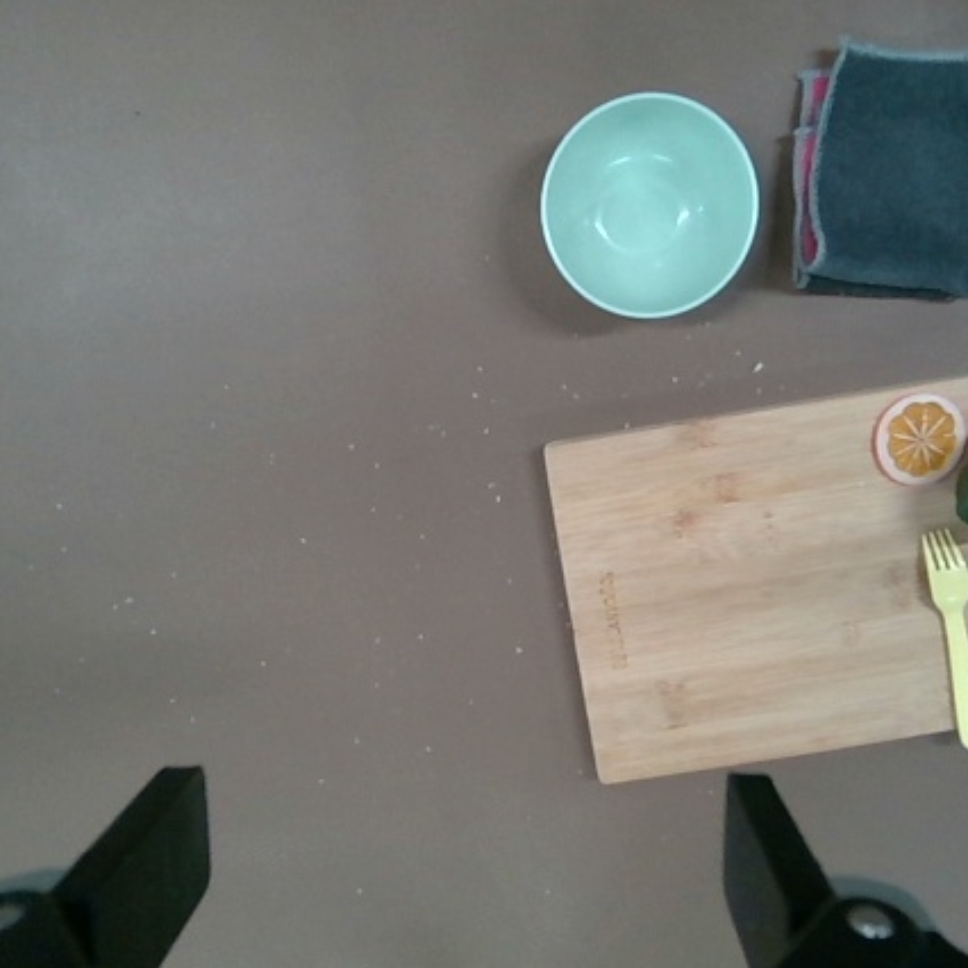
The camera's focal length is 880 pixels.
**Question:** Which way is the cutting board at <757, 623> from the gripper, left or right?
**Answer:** Right, I think.

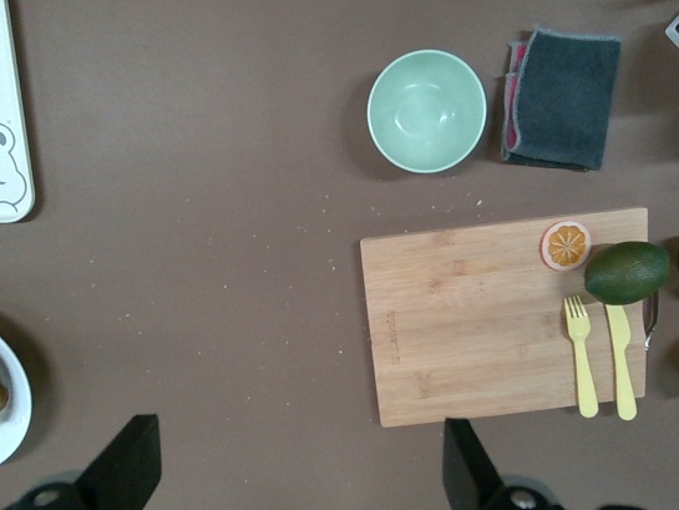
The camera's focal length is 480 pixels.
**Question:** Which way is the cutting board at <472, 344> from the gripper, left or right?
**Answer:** Right, I think.

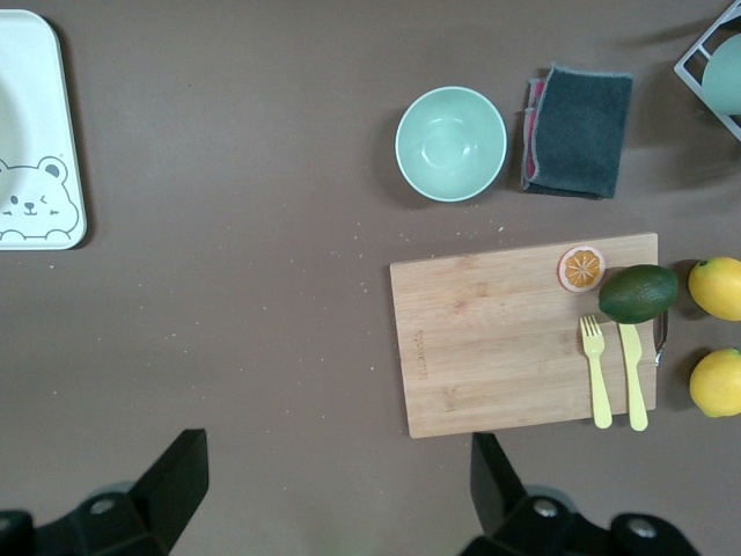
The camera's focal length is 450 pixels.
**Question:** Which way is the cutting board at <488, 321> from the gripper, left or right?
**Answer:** Right, I think.

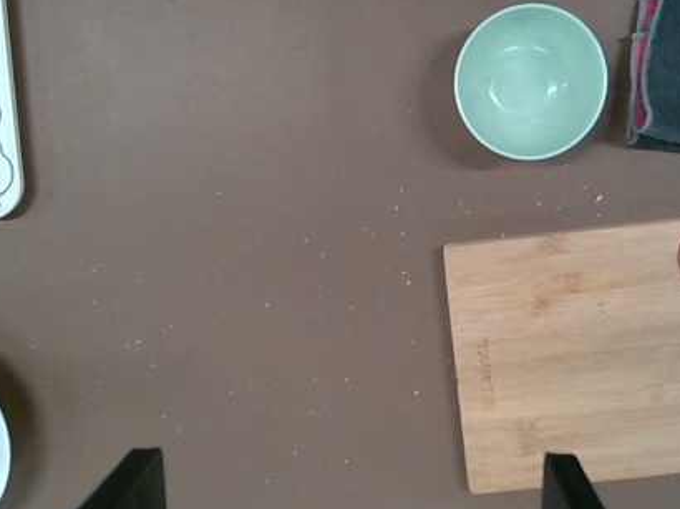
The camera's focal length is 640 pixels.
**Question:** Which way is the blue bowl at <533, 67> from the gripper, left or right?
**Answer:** Right, I think.

